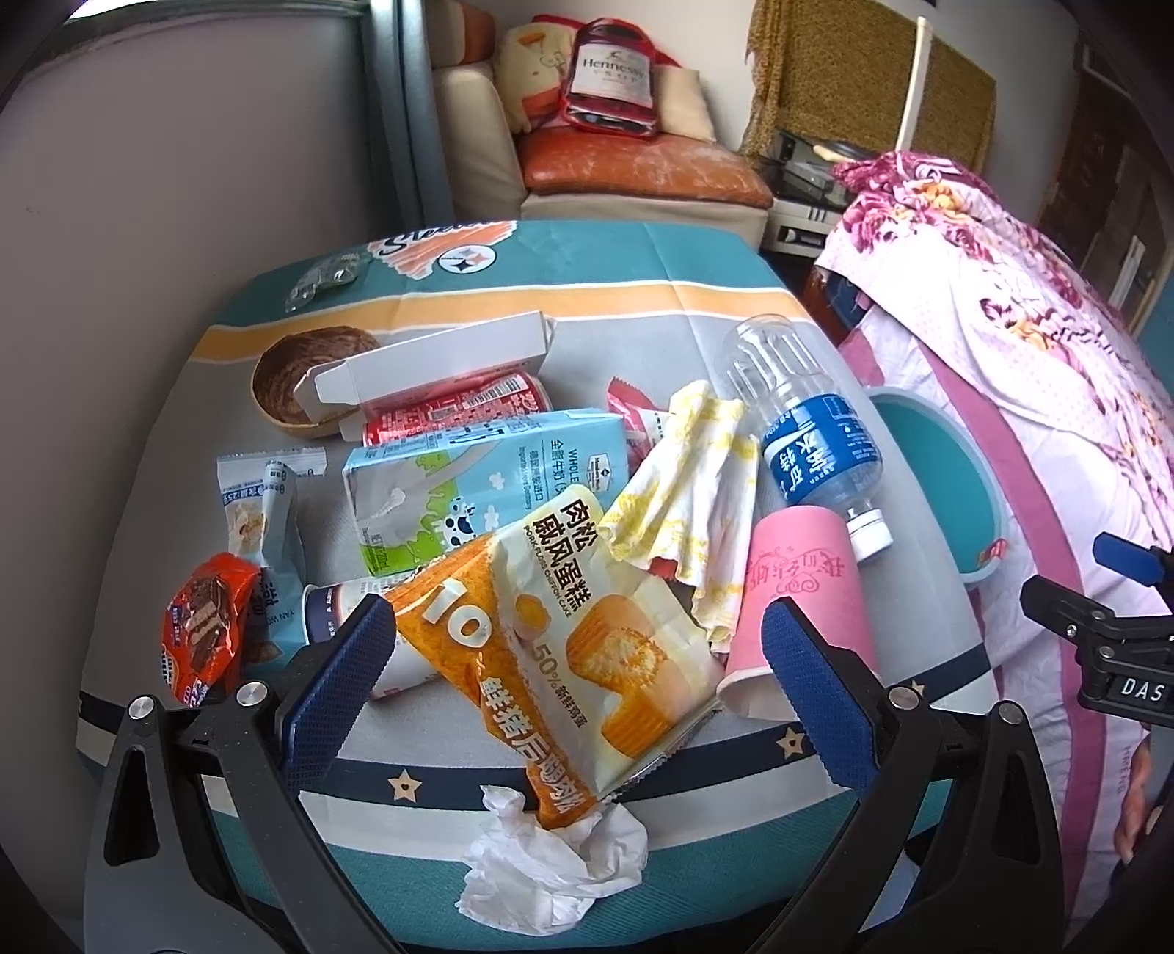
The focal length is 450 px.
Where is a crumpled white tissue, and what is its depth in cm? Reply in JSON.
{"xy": [551, 859], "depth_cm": 11.5}
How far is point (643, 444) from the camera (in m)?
0.212
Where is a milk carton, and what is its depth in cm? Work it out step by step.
Location: (485, 485)
Edge pixels: (353, 520), (624, 447)
Size in the image = √((624 - 353)² + (520 - 447)²) = 281 px
Physical size ≈ 11.8 cm
Distance from the camera = focal length × physical size / size in the image = 450 × 11.8 / 281 = 18.9 cm
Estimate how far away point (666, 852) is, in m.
0.143
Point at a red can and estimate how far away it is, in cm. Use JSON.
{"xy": [456, 412], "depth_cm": 21.4}
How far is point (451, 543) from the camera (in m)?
0.180
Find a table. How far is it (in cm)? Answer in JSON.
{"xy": [661, 309], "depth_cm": 35.6}
